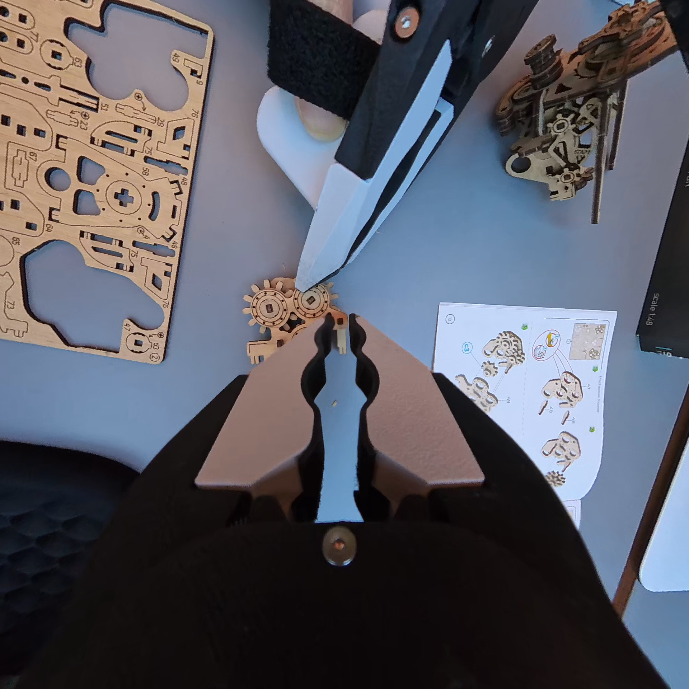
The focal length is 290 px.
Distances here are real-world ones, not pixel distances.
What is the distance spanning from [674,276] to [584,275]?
0.192 feet

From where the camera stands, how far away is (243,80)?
0.143 metres

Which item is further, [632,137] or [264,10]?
[632,137]

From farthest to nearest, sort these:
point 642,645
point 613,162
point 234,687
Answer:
point 642,645, point 613,162, point 234,687

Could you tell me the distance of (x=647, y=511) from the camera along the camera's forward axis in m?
0.255

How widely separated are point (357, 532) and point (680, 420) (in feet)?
1.108

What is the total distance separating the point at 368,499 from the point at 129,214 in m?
0.217

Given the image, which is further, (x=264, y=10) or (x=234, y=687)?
(x=264, y=10)

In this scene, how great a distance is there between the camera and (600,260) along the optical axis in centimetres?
20.1

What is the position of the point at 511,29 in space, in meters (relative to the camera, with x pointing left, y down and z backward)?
(-0.064, -0.120, -0.110)

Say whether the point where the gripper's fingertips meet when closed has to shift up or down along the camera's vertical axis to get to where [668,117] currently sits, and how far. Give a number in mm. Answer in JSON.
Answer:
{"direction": "up", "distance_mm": 136}

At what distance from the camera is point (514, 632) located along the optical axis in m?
0.041

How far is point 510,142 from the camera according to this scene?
0.174m

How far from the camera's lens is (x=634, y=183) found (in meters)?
0.194

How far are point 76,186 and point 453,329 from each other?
0.705 feet

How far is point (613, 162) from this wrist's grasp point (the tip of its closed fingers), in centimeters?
19.8

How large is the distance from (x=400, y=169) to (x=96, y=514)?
8.96 inches

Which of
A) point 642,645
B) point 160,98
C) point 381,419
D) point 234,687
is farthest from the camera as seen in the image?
point 642,645

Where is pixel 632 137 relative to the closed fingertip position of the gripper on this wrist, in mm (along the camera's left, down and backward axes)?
(-189, -122, -35)

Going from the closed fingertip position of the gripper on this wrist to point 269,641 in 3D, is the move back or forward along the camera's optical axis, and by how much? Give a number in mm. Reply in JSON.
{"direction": "back", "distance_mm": 113}

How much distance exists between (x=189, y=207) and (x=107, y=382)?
0.103 m

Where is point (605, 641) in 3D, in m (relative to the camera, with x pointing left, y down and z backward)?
(-0.039, 0.044, -0.043)

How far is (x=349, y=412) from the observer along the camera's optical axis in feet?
0.610

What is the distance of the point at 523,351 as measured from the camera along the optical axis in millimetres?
201

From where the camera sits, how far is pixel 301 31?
85 millimetres

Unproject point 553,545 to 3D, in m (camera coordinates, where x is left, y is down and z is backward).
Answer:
(-0.039, 0.037, -0.054)
